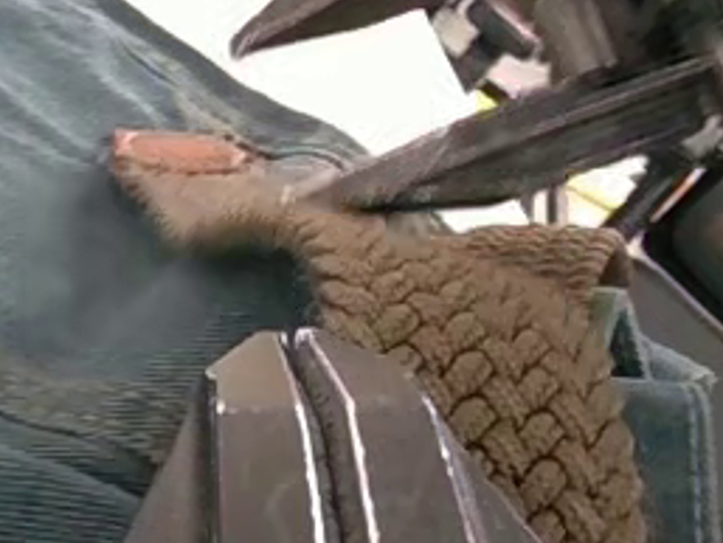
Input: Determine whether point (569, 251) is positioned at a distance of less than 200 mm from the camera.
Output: Yes
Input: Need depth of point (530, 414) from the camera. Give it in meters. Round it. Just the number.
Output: 0.12
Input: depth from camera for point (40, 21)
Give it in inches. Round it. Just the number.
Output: 11
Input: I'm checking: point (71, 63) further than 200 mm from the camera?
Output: Yes
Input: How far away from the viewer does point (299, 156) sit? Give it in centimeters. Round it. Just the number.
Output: 28
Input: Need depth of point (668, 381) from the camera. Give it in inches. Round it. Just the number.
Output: 8
